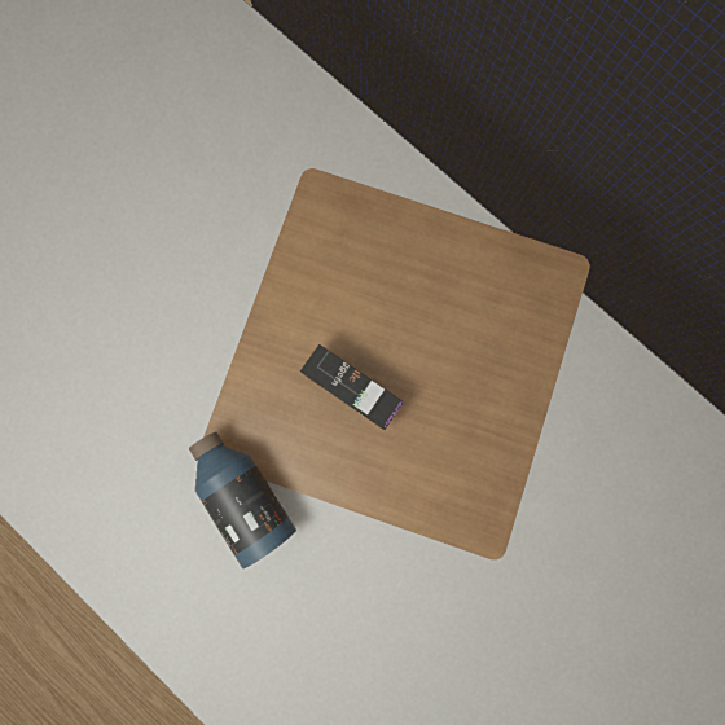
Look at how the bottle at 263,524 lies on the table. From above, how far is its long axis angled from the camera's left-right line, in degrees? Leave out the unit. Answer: 56
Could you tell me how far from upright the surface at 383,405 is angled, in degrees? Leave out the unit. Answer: 90
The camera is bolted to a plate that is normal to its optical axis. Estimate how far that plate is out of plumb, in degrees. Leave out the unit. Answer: 83
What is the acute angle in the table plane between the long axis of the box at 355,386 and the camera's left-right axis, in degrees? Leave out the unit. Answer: 34
